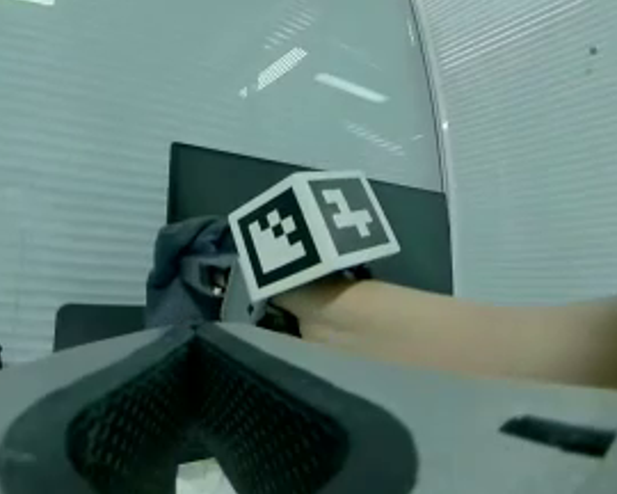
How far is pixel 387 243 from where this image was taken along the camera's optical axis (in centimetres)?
24.2

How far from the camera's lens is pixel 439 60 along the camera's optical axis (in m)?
1.094

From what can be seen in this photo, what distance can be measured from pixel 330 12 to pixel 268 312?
0.888 metres

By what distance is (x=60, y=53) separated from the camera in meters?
0.398

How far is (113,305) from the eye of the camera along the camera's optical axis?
17.42 inches

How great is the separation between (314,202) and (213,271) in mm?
125

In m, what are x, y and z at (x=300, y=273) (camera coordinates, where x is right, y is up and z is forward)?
(-0.005, -0.016, 0.217)

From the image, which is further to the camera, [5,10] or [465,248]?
[465,248]

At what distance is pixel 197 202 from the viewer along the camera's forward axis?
0.378 m

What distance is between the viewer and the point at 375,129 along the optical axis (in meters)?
0.917

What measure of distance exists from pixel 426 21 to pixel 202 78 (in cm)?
95.4

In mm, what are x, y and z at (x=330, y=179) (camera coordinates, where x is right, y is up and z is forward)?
(15, 44, 231)

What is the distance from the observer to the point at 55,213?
422mm

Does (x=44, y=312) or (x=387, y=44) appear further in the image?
(x=387, y=44)

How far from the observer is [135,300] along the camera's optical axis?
20.21 inches

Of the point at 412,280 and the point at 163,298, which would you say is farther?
the point at 412,280

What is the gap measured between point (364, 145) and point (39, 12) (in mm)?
788

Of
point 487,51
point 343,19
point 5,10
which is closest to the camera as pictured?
point 5,10

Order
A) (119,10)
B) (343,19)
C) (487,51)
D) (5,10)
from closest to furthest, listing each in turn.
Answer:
(5,10)
(119,10)
(343,19)
(487,51)

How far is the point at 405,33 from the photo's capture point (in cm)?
107.1

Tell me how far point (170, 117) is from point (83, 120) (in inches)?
6.16

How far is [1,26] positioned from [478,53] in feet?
4.147

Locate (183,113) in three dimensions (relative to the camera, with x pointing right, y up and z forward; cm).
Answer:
(-21.6, 23.8, 55.8)
